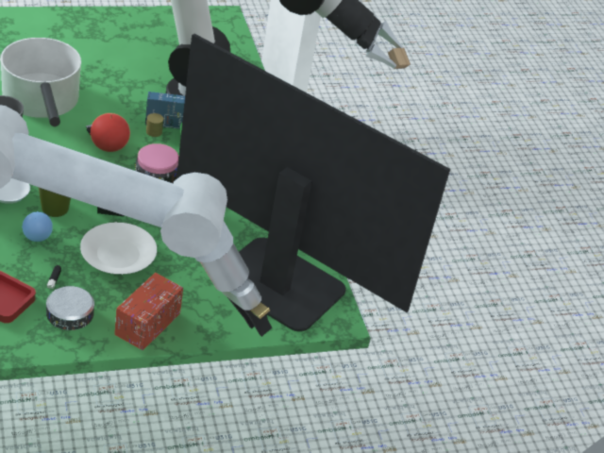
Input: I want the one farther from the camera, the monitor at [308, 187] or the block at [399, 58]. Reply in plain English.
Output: The block.
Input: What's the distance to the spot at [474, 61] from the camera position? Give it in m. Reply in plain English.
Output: About 4.72 m from the camera.
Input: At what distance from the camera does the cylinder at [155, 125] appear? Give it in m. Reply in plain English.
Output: I'd estimate 2.62 m.
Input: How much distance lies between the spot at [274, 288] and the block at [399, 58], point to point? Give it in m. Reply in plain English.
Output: That's roughly 0.55 m.
